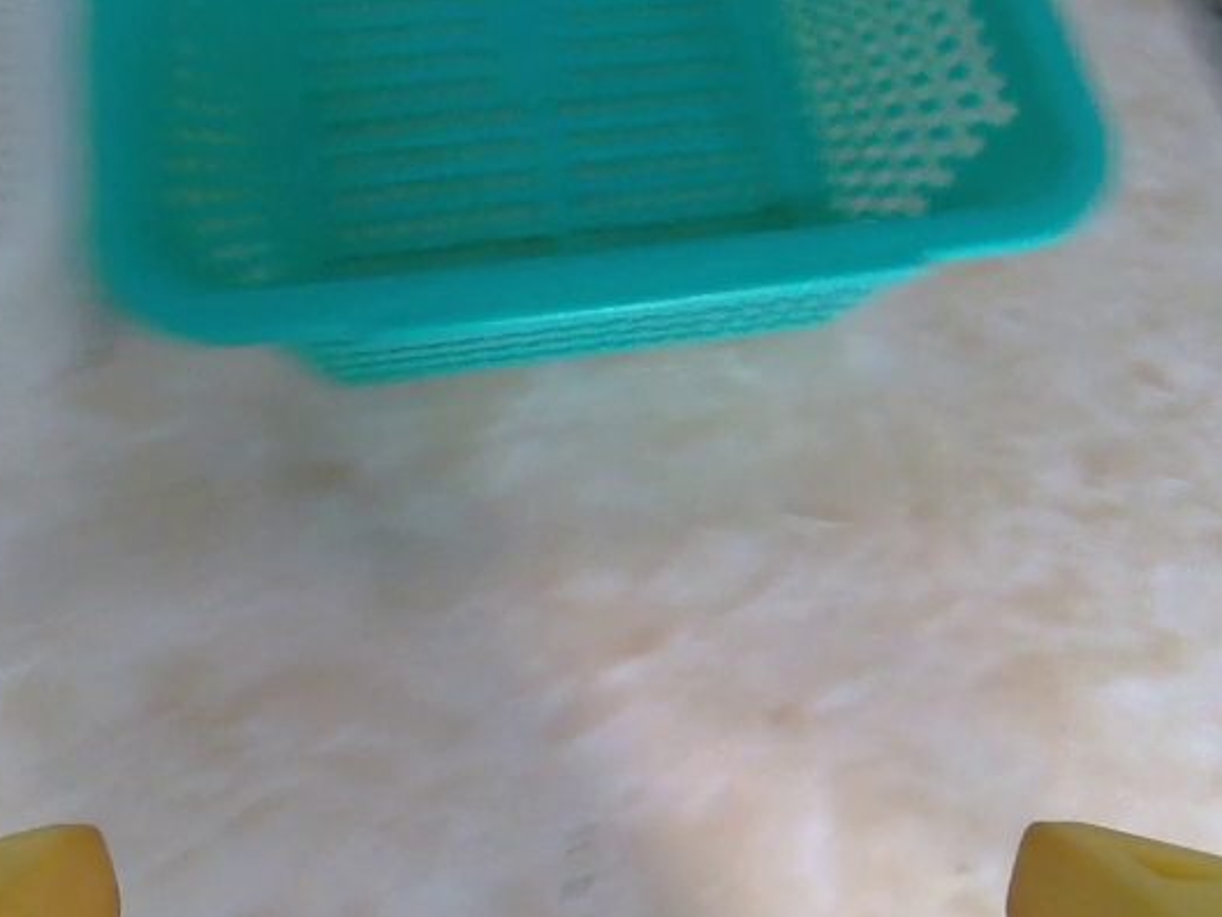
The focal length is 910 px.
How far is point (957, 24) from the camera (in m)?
0.273
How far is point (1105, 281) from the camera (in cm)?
35.0
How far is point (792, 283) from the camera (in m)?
0.219
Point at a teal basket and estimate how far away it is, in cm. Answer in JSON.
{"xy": [389, 170], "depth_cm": 34.1}
